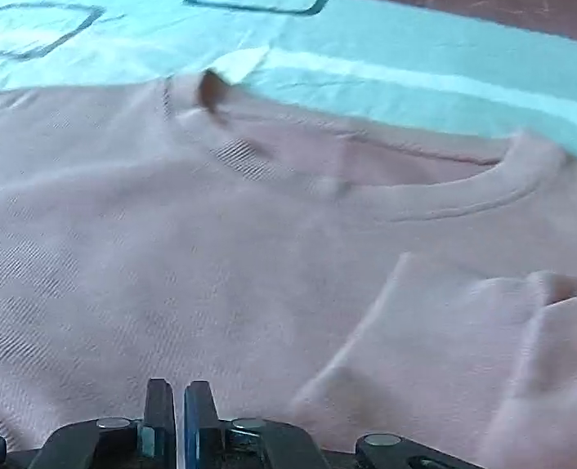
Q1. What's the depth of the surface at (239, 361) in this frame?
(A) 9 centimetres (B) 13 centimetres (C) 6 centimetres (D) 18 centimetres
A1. D

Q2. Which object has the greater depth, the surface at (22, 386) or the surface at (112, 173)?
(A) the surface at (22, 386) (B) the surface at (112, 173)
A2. B

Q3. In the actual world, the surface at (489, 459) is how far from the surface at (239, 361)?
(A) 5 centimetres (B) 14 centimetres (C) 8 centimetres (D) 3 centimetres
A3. C

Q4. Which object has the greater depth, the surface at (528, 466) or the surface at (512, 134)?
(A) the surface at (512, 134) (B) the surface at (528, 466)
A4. A

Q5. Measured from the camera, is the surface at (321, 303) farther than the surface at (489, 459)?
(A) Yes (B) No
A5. A

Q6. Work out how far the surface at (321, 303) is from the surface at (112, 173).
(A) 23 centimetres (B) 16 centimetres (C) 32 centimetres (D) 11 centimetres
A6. D

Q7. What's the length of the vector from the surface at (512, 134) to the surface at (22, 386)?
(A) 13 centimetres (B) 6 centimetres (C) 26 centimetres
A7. C

